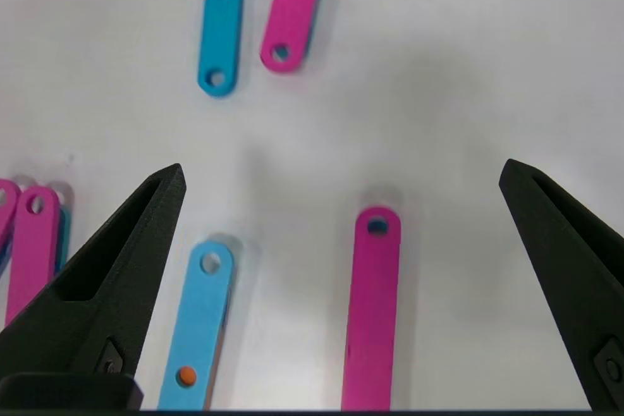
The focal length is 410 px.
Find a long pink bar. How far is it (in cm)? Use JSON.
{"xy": [31, 268], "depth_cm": 18.9}
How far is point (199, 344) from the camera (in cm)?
17.7
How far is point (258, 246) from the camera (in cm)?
19.1
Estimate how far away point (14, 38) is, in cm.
21.8
